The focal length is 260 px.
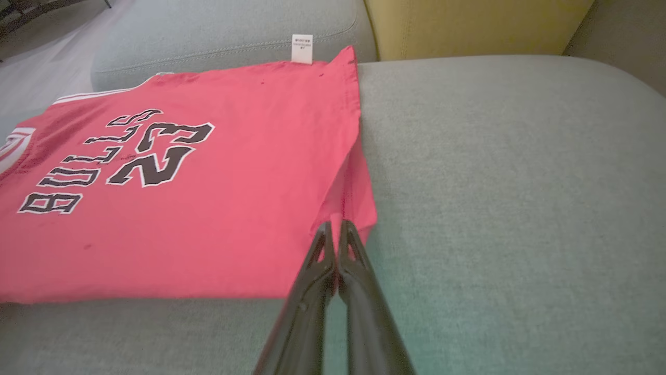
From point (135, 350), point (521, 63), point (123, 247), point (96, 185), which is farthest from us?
point (521, 63)

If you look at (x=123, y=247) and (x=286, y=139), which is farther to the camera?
(x=286, y=139)

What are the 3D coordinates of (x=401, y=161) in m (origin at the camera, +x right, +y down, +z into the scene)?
(0.056, -0.039, 0.210)

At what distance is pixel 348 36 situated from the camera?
0.441 metres

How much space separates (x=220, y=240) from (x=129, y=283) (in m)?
0.065

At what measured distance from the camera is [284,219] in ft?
0.598

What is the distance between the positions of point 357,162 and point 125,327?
0.645 feet

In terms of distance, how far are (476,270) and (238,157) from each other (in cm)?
20.3

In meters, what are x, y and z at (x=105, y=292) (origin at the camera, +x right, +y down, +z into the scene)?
(-0.155, 0.057, 0.169)

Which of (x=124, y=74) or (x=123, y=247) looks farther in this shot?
(x=124, y=74)

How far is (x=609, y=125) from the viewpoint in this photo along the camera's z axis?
0.222 meters

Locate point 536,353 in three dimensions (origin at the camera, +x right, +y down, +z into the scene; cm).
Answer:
(11.4, 8.1, 13.8)

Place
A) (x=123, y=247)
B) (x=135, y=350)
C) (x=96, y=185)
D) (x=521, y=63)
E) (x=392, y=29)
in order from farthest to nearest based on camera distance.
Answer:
(x=392, y=29)
(x=521, y=63)
(x=96, y=185)
(x=123, y=247)
(x=135, y=350)

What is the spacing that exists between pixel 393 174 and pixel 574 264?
0.436ft

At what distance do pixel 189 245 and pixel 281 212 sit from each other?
0.222ft

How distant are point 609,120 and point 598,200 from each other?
0.107 metres

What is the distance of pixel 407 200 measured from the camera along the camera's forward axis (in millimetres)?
190

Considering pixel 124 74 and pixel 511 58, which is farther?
pixel 124 74

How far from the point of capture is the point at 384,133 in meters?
0.228

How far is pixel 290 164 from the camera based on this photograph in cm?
21.2

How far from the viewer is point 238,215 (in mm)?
188

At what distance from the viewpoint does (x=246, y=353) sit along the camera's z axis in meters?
0.149

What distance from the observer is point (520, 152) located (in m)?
0.208
